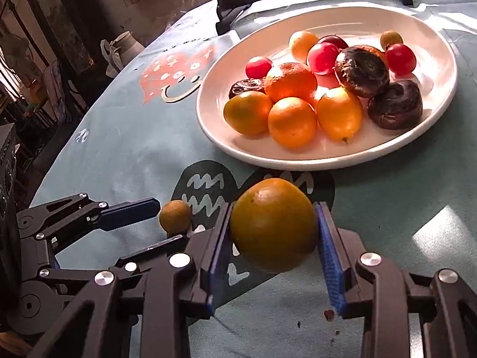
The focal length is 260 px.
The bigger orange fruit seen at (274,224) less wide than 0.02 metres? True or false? false
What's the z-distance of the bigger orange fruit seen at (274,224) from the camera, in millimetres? approx. 97 millimetres
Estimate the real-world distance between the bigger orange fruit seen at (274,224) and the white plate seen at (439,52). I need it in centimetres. approx. 22.1 centimetres
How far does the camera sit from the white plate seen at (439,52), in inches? approx. 8.1 inches
